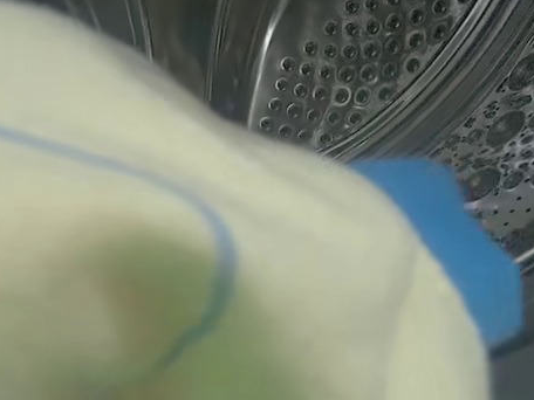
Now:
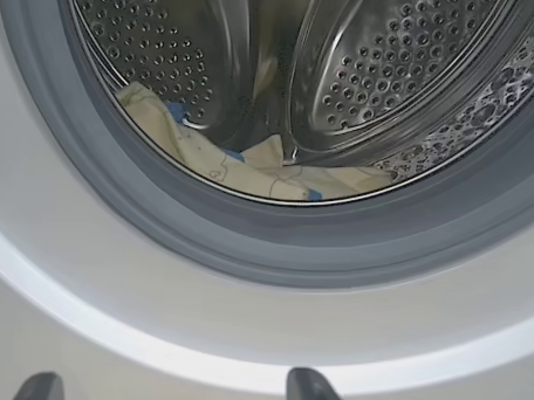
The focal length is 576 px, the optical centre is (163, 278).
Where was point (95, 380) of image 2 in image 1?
out of view
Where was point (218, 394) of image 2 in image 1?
out of view
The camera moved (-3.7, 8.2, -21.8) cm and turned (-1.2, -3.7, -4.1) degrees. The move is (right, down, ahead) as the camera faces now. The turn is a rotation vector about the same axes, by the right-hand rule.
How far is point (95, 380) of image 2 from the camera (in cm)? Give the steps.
Same point in image 1: out of view, so can't triangulate
Depth: about 37.0 cm
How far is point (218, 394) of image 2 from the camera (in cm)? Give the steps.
Same point in image 1: out of view, so can't triangulate
Depth: about 37.0 cm
